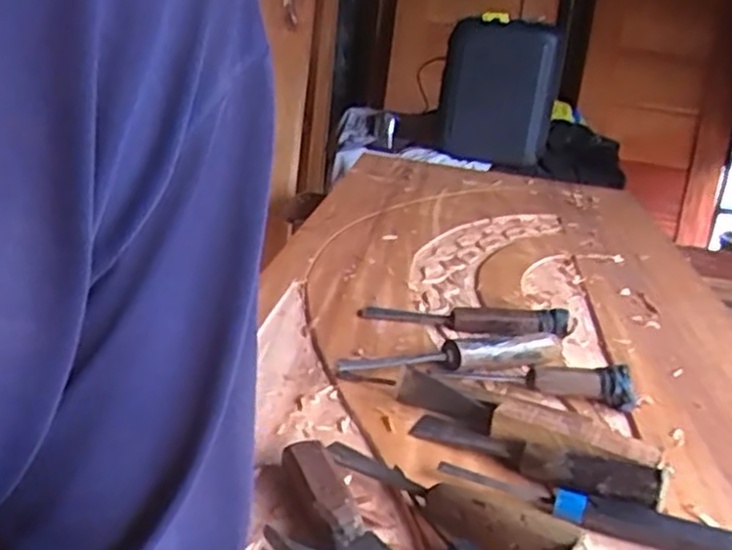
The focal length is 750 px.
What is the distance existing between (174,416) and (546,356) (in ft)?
1.807

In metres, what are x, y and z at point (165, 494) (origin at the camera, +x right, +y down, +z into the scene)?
(-0.069, 0.076, 0.257)

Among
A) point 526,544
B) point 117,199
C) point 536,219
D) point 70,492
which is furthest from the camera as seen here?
point 536,219

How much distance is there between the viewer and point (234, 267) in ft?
0.836

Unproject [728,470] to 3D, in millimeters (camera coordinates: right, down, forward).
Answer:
(296, 160, 614)

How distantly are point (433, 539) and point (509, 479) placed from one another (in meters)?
0.104

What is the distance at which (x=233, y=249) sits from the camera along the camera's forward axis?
0.833ft

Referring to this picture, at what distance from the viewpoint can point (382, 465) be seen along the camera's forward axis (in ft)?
1.820

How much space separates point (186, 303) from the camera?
9.85 inches

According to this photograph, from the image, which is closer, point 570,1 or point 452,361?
point 452,361

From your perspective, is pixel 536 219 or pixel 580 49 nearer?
pixel 536 219

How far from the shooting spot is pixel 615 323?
2.883ft

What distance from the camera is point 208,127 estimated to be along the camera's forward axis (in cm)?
22.5

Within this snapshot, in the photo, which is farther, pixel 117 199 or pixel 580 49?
pixel 580 49

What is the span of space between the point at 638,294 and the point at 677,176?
194.2 cm

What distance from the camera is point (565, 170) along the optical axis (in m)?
1.712

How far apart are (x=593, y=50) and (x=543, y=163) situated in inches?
39.58

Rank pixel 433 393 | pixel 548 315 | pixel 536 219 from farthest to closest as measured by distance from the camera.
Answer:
pixel 536 219, pixel 548 315, pixel 433 393

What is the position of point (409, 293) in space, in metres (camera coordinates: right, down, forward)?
(0.053, 0.022, 0.904)

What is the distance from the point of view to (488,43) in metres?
1.593

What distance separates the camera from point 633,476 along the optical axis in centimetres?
53.1

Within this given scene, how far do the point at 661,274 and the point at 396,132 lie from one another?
922 millimetres

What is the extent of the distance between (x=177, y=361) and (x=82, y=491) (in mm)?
53
